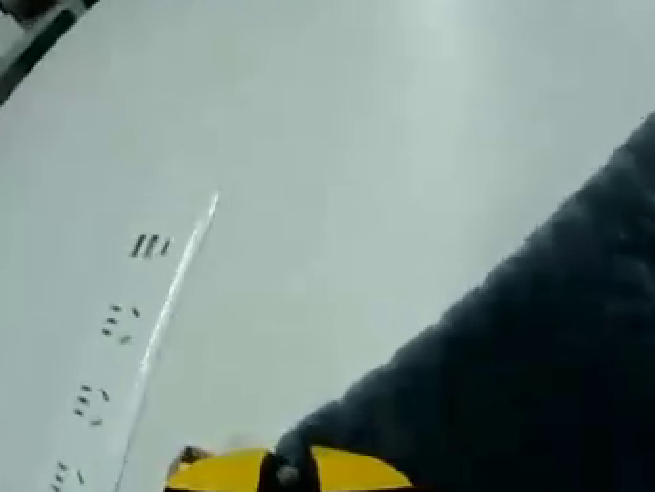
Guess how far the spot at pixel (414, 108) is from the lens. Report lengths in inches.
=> approx. 7.7 inches
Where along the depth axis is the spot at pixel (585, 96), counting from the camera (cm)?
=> approx. 16.9 centimeters
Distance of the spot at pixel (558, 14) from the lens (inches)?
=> approx. 8.3 inches
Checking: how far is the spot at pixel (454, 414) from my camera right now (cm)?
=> approx. 10.5 centimeters
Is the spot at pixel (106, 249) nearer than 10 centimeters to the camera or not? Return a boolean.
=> false
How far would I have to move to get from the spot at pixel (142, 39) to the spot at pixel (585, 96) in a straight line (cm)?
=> approx. 43.3 centimeters
